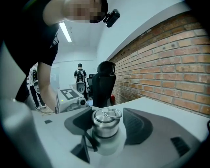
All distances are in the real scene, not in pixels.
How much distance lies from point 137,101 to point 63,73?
3695 millimetres

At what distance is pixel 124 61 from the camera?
0.749m

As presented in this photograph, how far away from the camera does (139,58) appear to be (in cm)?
46.8

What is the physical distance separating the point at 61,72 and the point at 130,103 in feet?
12.280

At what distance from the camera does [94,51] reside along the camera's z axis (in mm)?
2911

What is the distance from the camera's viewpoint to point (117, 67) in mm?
962

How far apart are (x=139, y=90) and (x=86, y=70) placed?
301.4 cm

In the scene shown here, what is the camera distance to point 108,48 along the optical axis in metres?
0.967

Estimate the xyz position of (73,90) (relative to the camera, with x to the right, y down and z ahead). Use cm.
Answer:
(-12.7, 2.3, 17.4)

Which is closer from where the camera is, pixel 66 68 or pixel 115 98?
pixel 115 98

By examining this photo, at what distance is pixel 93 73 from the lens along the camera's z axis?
3.025 metres

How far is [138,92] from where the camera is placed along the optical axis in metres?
0.534

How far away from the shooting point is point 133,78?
1.926ft

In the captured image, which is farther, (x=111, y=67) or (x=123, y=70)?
(x=123, y=70)

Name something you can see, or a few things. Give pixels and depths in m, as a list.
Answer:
- brushed steel lid (104, 124): 0.073 m

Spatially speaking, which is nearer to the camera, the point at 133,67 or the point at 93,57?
the point at 133,67

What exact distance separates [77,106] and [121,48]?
909 millimetres

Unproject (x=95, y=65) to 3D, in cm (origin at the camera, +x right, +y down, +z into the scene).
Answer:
(-66.7, -118.0, 302.1)
